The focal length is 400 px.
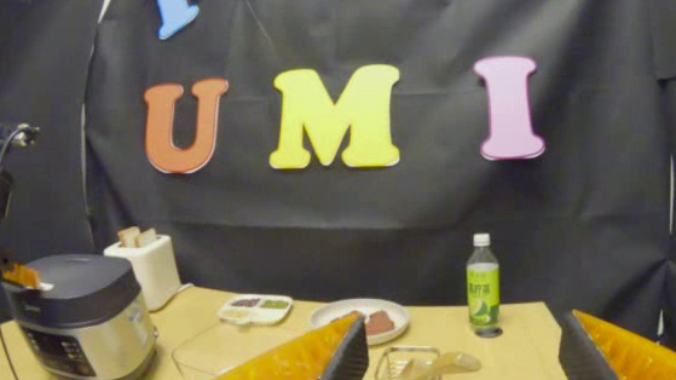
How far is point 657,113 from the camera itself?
0.756 m

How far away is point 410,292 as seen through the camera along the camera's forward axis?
0.984 m

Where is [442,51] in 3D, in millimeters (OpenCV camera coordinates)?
(270, -436, 973)

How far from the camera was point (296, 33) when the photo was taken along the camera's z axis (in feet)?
3.531

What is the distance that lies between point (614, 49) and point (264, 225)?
45.37 inches

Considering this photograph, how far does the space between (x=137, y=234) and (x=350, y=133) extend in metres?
0.642

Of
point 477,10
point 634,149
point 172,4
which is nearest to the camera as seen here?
point 634,149

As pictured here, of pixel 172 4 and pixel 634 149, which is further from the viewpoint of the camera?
pixel 172 4

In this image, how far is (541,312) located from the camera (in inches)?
28.43

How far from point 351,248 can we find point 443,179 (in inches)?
12.60

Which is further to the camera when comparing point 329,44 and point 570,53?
point 329,44

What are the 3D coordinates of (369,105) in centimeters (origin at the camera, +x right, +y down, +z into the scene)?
(7.9, -25.7, 102.2)

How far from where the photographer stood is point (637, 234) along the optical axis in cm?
79.5

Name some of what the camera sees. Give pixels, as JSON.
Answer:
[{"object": "cooker", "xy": [87, 320]}]

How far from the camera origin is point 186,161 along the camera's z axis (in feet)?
3.664

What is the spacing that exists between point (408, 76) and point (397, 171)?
297mm

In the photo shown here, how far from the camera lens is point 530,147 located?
0.876 metres

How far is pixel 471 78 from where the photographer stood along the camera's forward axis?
3.086 ft
